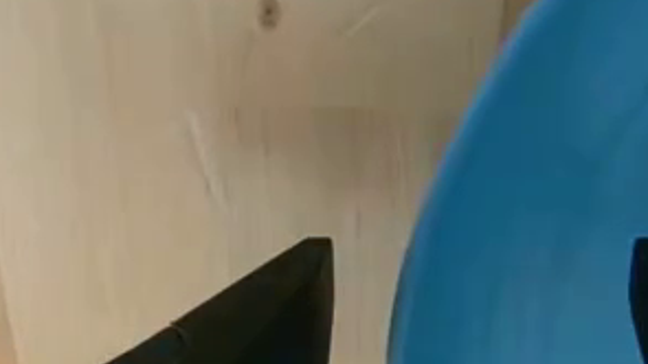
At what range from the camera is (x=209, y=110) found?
123mm

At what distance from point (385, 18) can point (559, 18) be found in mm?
28

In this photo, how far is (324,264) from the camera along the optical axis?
0.097 meters

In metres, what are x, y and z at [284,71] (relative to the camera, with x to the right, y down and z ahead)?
(-0.006, -0.018, 0.117)

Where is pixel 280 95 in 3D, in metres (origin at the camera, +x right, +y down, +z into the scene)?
(-0.007, -0.014, 0.119)

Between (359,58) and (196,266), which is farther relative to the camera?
(196,266)

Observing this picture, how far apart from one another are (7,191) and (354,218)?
6.5 centimetres

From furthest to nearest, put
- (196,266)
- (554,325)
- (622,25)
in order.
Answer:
(196,266), (554,325), (622,25)

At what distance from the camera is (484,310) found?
0.365ft

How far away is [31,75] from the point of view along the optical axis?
129 mm

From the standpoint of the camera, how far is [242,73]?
0.119 metres

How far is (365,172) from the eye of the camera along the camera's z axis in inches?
4.74

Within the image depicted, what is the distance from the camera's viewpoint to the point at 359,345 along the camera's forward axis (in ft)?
0.438

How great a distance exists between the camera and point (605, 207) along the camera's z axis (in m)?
0.107

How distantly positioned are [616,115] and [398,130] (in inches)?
1.36

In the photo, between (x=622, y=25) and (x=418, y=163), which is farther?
(x=418, y=163)

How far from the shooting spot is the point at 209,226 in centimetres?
13.1

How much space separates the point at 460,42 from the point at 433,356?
4.9 cm

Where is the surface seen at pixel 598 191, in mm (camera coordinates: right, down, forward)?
(43, 2, 106)

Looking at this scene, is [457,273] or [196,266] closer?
[457,273]

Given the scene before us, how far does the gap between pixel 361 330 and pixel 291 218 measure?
2.5 centimetres

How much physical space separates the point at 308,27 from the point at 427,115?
0.023 metres

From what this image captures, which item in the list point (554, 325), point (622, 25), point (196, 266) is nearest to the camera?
point (622, 25)
